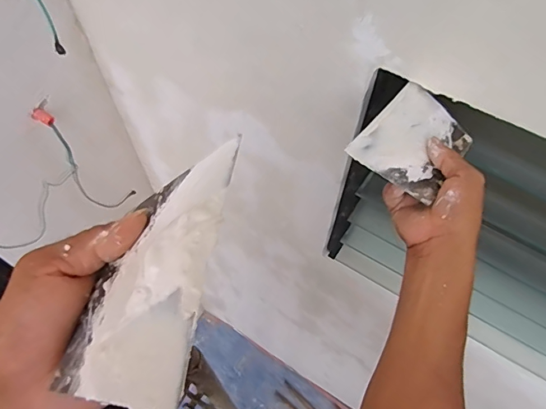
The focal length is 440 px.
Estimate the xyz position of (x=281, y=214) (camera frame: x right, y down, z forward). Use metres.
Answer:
(0.020, 0.023, 0.982)

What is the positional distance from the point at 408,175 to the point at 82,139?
791 mm

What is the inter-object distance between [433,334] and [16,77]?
762 millimetres

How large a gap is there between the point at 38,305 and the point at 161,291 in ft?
0.237

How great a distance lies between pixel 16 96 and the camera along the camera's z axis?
0.765m

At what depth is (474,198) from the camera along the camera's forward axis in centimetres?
39.2

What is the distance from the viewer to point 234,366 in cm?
258.0

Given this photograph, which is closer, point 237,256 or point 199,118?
point 199,118

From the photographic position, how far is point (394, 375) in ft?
1.238

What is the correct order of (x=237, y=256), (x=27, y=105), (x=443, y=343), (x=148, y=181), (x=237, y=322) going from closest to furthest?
(x=443, y=343)
(x=27, y=105)
(x=148, y=181)
(x=237, y=256)
(x=237, y=322)

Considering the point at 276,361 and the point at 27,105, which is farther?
the point at 276,361

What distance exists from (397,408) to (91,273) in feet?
0.893

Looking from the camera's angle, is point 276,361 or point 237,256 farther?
point 276,361

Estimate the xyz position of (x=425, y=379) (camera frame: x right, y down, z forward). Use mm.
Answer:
(128, 147, 368)

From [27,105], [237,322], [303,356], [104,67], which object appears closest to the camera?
[27,105]

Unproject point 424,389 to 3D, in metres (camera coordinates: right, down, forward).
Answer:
(0.127, 0.155, 0.365)

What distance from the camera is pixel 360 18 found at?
45.9 centimetres

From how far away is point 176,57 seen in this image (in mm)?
742

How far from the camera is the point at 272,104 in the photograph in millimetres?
672

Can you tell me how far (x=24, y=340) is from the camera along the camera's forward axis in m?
0.213

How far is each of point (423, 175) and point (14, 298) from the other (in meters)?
0.356

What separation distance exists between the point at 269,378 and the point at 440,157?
226.0 cm

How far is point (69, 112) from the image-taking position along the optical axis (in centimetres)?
89.4
